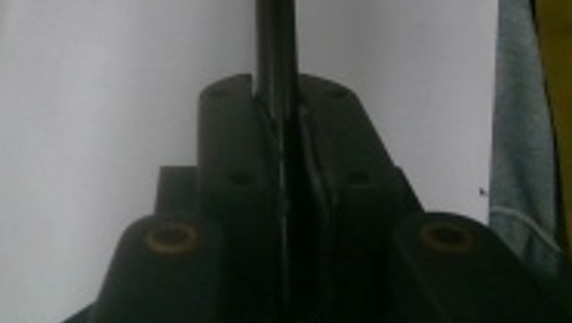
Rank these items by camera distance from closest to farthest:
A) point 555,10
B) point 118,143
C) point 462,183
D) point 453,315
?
point 453,315
point 118,143
point 462,183
point 555,10

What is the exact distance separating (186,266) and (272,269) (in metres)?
0.016

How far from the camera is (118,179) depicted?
0.527 feet

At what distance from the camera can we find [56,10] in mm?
160

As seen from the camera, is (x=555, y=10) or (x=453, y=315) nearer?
(x=453, y=315)

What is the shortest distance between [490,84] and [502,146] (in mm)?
90

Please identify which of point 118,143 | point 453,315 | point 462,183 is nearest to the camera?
point 453,315

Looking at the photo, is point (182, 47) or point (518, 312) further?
point (182, 47)

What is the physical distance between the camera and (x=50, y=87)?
157mm

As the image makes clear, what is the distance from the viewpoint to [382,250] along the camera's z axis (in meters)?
0.078

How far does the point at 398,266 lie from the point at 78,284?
0.104 meters

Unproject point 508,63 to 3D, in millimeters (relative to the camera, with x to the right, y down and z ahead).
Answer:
(90, -41, 281)

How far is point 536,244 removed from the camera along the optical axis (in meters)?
0.281

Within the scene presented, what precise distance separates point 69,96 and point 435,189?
102mm

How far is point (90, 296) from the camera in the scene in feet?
0.508

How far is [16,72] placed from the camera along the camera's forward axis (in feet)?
0.507

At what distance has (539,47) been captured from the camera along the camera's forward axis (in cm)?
28.1

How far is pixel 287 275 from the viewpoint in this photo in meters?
0.088

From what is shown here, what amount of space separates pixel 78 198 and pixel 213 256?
0.097 metres

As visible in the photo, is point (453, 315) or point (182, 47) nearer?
point (453, 315)

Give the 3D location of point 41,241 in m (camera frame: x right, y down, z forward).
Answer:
(-0.057, 0.019, 0.152)

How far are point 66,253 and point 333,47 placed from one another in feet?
0.296

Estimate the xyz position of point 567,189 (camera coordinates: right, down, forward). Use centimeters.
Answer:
(10.6, 1.0, 27.0)
